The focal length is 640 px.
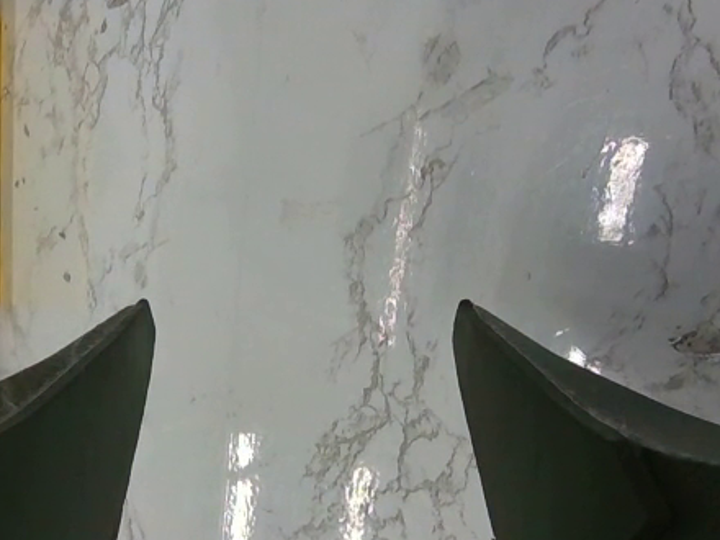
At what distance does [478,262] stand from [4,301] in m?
0.410

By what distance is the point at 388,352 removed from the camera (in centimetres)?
20.2

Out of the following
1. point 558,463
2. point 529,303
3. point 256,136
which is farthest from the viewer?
point 256,136

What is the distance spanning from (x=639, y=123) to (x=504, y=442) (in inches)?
3.02

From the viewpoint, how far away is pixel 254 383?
0.826ft

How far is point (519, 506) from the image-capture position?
0.359 ft

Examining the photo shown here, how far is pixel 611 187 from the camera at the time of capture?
0.489 feet

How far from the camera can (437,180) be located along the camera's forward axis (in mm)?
181

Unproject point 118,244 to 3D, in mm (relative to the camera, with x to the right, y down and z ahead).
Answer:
(-124, -13, 320)

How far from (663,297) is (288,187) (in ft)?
0.413

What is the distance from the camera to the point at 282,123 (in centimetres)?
22.3

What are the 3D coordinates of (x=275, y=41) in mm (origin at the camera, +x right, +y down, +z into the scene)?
(-30, -80, 220)

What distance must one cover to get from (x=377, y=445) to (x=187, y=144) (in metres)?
0.145

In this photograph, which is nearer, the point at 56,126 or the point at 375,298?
the point at 375,298

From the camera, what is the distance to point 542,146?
0.159m

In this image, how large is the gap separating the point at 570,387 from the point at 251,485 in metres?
0.193

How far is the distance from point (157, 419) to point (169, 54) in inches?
6.80

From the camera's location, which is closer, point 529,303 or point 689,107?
point 689,107

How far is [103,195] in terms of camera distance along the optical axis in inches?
12.82

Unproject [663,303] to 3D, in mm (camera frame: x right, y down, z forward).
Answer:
(66, 7, 145)

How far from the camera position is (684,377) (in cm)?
14.4

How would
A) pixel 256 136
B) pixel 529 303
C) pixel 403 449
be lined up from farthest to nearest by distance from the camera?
pixel 256 136 > pixel 403 449 > pixel 529 303
